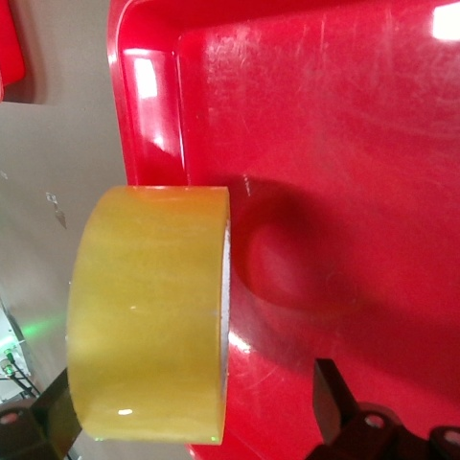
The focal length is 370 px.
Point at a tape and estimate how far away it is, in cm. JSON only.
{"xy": [153, 307], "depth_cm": 11.5}
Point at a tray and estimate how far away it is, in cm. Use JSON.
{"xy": [355, 143], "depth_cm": 14.2}
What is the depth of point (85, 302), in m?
0.116
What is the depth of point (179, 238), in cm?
12.4
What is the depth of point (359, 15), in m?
0.125
